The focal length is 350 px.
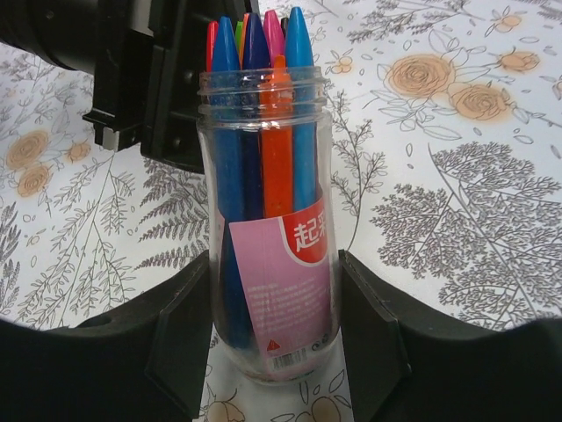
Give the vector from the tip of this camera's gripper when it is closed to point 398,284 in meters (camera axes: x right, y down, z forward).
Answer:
(0.055, 0.013, 0.009)

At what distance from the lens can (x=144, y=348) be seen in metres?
0.068

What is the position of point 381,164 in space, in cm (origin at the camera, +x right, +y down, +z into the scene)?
(5.6, -2.8, 19.1)

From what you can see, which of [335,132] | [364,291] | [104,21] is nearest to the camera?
[364,291]

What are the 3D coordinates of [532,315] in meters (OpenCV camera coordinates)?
(0.103, 0.041, 0.140)

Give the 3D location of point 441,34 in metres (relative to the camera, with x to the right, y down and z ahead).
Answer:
(0.107, -0.121, 0.229)

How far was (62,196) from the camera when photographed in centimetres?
24.1

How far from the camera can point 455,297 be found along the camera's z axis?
150 millimetres

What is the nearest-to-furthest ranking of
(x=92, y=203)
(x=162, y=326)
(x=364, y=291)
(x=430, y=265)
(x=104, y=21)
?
(x=162, y=326) < (x=364, y=291) < (x=104, y=21) < (x=430, y=265) < (x=92, y=203)

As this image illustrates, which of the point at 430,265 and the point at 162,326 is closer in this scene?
the point at 162,326

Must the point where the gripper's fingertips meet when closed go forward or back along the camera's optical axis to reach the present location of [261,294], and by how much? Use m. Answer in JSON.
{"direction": "back", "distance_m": 0.038}

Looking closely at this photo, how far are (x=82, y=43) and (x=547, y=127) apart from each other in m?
0.225

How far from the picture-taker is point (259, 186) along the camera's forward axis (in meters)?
0.102

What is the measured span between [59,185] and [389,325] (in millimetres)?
256

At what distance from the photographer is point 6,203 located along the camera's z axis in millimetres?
252

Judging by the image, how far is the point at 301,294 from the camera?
0.114 meters

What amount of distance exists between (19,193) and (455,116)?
0.990 feet

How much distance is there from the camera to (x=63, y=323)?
0.190m

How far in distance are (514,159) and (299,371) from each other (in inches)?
5.86

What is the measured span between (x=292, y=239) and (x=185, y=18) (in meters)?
0.091

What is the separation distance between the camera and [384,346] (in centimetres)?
8.1

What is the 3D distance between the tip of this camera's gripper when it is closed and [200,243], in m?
0.063

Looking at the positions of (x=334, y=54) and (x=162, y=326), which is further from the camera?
(x=334, y=54)

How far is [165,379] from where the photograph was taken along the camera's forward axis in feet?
0.263

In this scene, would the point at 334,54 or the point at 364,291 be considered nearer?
the point at 364,291

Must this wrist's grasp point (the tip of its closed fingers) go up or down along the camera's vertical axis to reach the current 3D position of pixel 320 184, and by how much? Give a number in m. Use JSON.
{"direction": "up", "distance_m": 0.029}

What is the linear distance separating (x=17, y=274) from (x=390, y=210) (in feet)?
0.755
